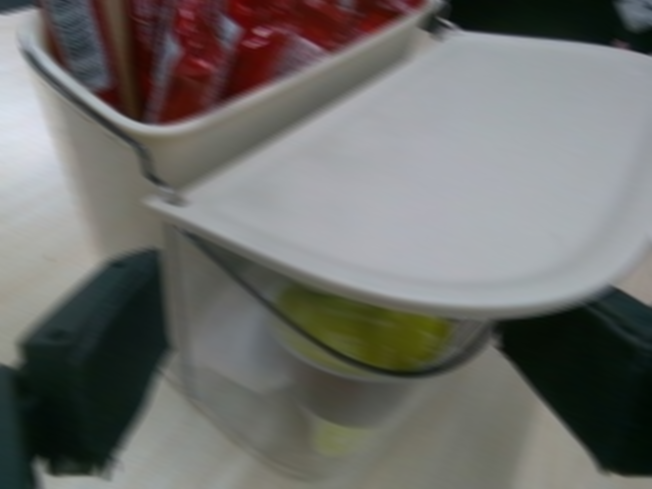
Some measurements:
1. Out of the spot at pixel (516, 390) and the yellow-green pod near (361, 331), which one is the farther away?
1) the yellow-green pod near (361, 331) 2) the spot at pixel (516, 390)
2
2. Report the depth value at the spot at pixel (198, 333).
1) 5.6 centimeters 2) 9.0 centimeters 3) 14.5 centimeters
3
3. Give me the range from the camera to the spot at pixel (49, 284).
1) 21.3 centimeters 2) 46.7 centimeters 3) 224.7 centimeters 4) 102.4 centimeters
1
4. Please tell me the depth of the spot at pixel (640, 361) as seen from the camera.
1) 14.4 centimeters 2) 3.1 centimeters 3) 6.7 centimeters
3
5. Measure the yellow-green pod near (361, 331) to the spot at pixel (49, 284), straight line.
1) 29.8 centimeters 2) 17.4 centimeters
2
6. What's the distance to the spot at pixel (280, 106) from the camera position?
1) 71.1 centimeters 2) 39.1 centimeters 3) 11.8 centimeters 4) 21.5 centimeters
3
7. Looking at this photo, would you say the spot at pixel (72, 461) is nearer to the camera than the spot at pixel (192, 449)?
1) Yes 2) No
1
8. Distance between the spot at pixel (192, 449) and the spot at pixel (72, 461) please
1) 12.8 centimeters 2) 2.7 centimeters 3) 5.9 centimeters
1
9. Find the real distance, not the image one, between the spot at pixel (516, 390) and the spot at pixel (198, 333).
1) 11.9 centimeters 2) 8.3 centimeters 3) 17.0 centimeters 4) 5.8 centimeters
3
